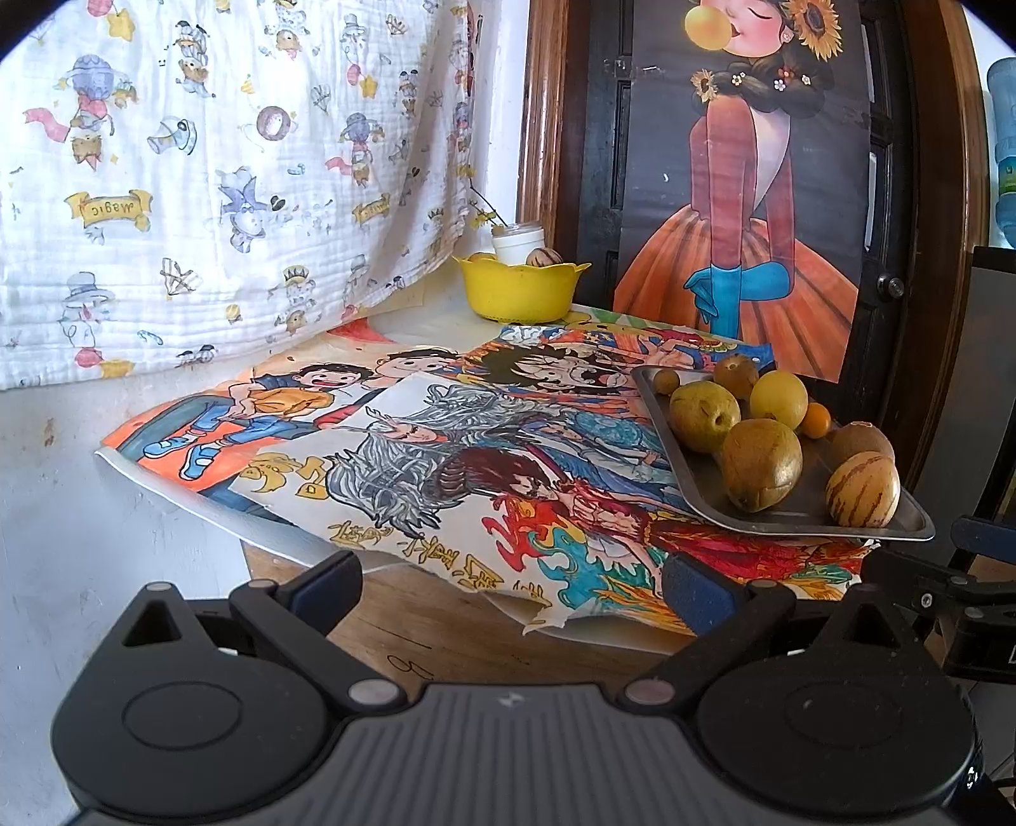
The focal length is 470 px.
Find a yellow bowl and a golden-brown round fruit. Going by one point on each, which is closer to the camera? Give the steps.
Yellow bowl: at (502, 293), depth ≈ 67.5 cm
Golden-brown round fruit: at (760, 457), depth ≈ 24.0 cm
Comparison: 24.0 < 67.5
Answer: golden-brown round fruit
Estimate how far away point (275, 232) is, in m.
0.349
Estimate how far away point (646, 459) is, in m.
0.322
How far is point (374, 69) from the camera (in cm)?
38.4
